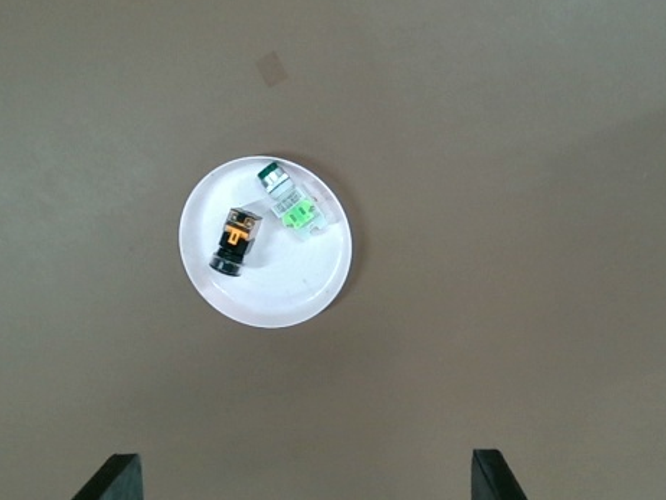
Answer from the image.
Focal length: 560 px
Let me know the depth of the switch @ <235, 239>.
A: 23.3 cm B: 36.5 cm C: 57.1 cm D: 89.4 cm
C: 57.1 cm
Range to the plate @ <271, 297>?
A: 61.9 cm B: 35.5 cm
A: 61.9 cm
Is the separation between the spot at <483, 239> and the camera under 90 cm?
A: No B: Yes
B: Yes
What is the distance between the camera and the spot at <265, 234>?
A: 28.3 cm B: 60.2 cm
B: 60.2 cm
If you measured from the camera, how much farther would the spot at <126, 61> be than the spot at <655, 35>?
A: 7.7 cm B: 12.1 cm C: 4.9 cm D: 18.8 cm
A: 7.7 cm
